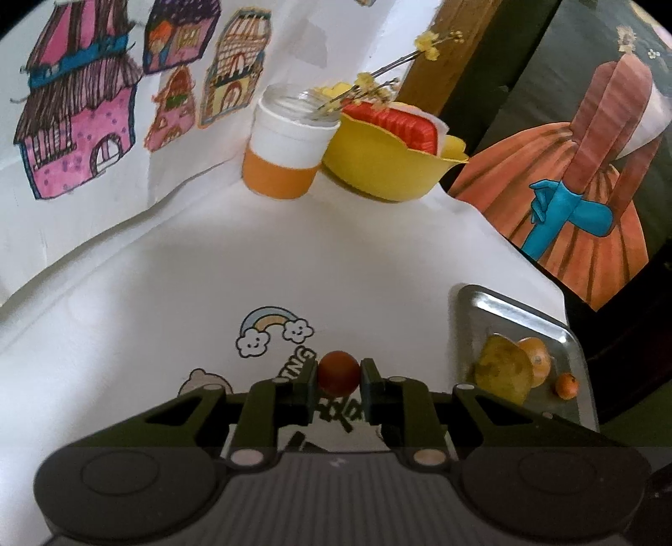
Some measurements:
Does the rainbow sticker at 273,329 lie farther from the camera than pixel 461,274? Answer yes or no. No.
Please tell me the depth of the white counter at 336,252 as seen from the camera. About 29.0 cm.
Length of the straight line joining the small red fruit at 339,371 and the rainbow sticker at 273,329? About 8.8 cm.
